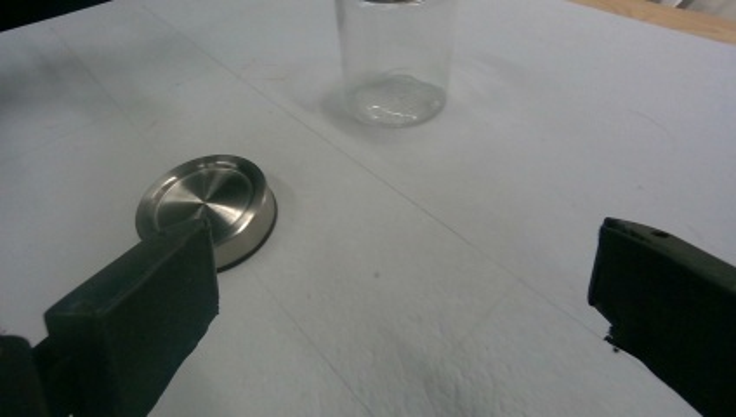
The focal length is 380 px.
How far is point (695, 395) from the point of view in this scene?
6.5cm

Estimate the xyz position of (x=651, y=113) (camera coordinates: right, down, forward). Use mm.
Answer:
(193, -64, 254)

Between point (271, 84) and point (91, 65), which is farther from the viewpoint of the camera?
point (91, 65)

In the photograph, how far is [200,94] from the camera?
307 millimetres

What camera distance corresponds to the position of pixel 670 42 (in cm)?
31.0

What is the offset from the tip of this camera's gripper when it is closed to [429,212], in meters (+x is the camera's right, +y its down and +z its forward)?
(0.026, -0.004, 0.102)

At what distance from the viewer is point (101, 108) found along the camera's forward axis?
302 mm

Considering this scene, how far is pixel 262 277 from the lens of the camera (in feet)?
0.638

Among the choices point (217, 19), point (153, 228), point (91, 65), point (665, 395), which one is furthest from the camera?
point (217, 19)

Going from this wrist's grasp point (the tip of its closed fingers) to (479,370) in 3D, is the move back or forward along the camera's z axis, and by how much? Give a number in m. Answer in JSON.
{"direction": "forward", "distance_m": 0.046}

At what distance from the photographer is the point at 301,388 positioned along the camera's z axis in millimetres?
159

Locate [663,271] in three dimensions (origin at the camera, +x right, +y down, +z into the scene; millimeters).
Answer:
(54, 12, 68)

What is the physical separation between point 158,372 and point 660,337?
0.091m

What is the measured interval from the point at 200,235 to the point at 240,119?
22.5cm

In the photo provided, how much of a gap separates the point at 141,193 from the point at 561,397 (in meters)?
0.253

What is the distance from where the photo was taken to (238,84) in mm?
312

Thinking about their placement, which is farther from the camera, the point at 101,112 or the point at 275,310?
the point at 101,112

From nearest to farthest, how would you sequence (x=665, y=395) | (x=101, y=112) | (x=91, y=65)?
(x=665, y=395) < (x=101, y=112) < (x=91, y=65)

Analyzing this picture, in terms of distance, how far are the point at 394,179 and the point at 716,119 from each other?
0.216m

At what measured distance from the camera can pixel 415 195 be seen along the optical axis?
223 mm

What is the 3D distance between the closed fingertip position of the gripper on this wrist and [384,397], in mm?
83

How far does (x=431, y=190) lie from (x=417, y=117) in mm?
66

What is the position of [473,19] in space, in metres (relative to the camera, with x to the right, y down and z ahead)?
(0.102, -0.181, 0.362)

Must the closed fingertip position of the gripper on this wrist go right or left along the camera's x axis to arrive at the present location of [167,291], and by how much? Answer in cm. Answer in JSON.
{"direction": "left", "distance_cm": 4.5}

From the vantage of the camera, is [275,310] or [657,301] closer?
[657,301]

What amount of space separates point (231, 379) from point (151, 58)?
318 millimetres

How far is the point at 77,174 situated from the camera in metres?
0.253
